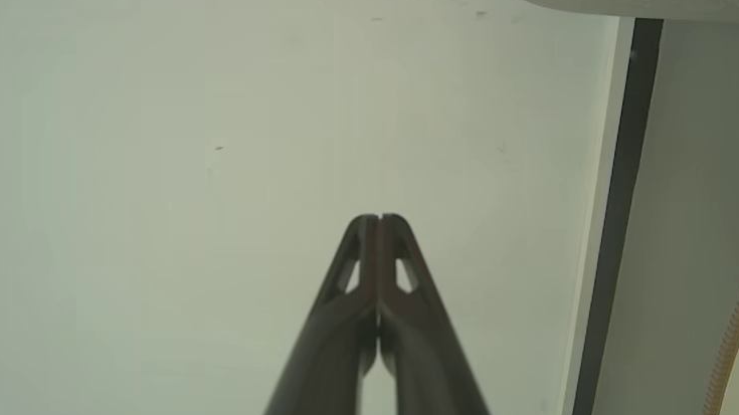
> How much farther from the viewer is point (141,371) than point (59,63), in centimetres? Roughly is fine.
roughly 19 cm
> How much farther from the viewer is point (136,226) than point (120,27), in centimetres? Roughly is fine.
roughly 10 cm
> How much distance separates the camera from point (321,159), in centimetres? Roughly is fine.
roughly 64 cm
> Q: distance between point (321,159) and point (141,371), in centimetres? Roughly is fine.
roughly 45 cm
> What's the distance to point (267,186) from the camera position, in centimetres? Roughly is fine.
roughly 66 cm
